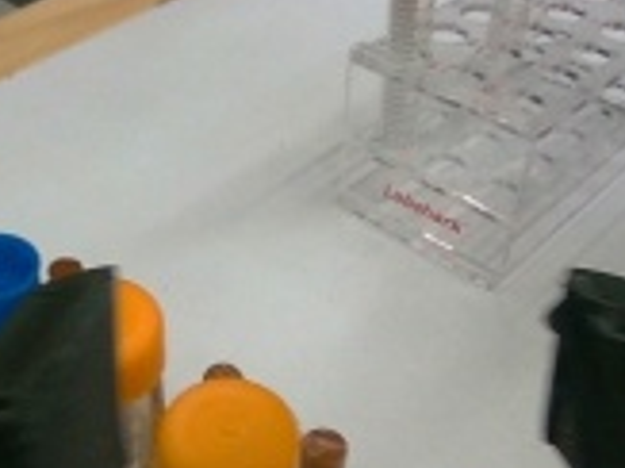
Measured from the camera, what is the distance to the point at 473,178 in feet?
1.073

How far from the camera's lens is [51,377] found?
7.5 cm

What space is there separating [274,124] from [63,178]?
0.342 ft

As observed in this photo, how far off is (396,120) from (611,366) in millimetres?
247

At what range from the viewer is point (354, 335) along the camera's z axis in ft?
1.002

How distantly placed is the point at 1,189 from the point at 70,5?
0.223m

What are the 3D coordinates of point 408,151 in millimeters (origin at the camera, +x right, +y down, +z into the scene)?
(37, -31, 331)

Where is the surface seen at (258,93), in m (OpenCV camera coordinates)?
(-0.028, -0.071, 0.432)

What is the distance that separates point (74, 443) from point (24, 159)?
0.325m

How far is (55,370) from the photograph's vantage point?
0.250 feet

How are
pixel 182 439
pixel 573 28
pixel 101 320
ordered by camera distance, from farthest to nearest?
pixel 573 28, pixel 182 439, pixel 101 320

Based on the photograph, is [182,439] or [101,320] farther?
[182,439]

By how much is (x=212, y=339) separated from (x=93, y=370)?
0.710ft

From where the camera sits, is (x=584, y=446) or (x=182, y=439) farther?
(x=182, y=439)

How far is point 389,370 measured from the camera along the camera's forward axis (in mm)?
293

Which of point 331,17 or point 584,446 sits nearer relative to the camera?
point 584,446

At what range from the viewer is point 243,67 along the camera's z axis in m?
0.451

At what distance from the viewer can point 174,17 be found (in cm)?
49.2

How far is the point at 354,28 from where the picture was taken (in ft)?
1.596

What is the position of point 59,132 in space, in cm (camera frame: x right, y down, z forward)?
(-12.2, -4.8, 39.8)

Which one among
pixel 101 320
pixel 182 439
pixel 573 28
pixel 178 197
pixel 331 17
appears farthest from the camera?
pixel 331 17

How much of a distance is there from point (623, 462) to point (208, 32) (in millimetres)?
428

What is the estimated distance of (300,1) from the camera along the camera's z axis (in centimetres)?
51.0
